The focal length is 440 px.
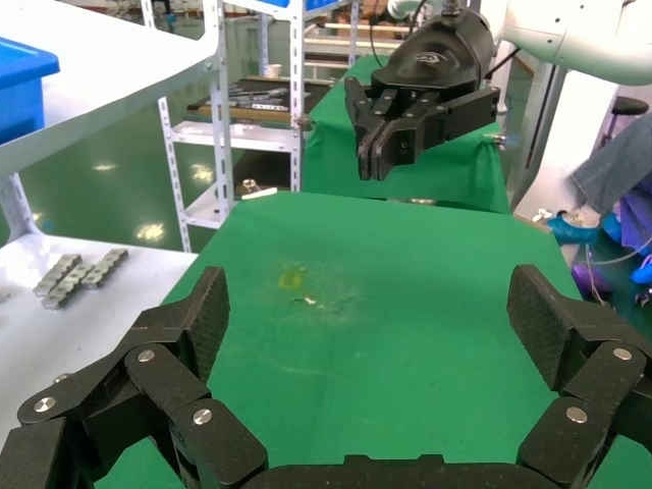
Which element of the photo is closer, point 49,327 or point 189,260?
point 49,327

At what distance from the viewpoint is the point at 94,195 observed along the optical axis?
8.242 feet

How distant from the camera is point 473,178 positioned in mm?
1369

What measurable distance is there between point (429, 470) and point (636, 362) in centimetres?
6.3

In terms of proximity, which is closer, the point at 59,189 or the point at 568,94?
the point at 568,94

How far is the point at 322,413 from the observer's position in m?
0.47

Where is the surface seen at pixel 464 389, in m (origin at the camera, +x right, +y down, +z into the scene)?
(0.161, 0.169, 0.508)

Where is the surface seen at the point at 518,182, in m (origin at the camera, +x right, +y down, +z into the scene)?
(0.882, -0.283, 2.012)

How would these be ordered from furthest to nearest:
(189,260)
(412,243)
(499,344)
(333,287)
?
(189,260), (412,243), (333,287), (499,344)

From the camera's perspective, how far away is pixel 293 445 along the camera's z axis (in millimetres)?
440

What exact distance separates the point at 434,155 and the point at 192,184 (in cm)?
165.8

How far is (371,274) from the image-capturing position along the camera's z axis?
690 mm

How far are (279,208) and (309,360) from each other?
39.0cm

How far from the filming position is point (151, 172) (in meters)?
2.77

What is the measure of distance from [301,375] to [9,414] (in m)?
0.40

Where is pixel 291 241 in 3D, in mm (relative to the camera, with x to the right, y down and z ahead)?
(-58, -4, 761)

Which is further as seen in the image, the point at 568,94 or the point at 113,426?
the point at 568,94

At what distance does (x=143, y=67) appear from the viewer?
564mm

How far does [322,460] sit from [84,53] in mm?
565

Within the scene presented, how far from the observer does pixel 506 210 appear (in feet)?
4.15

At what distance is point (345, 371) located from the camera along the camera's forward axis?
52.5 centimetres

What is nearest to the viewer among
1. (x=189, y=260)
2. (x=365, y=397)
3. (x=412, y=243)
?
(x=365, y=397)

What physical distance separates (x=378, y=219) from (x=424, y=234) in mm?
93
